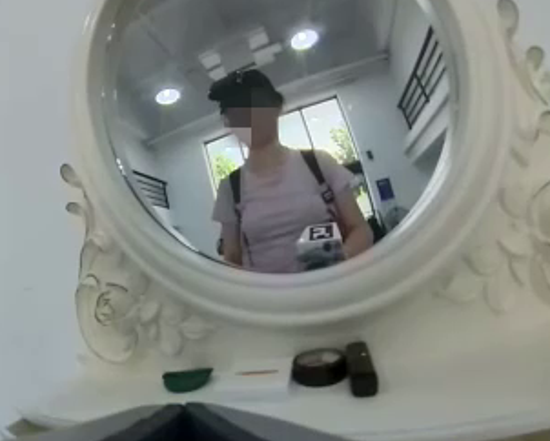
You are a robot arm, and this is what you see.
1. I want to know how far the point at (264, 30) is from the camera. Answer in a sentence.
The z-distance from the camera to the point at (264, 30) is 32.8 cm.
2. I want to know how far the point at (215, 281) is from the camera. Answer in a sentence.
The z-distance from the camera to the point at (215, 281) is 27.0 cm.
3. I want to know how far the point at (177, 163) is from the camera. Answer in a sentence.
The z-distance from the camera to the point at (177, 163) is 32.4 cm.
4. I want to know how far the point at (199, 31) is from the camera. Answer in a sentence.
The z-distance from the camera to the point at (199, 31) is 34.4 cm.
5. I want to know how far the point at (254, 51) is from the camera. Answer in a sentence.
The z-distance from the camera to the point at (254, 51) is 32.7 cm.
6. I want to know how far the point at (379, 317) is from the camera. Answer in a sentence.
The z-distance from the camera to the point at (379, 317) is 25.4 cm.
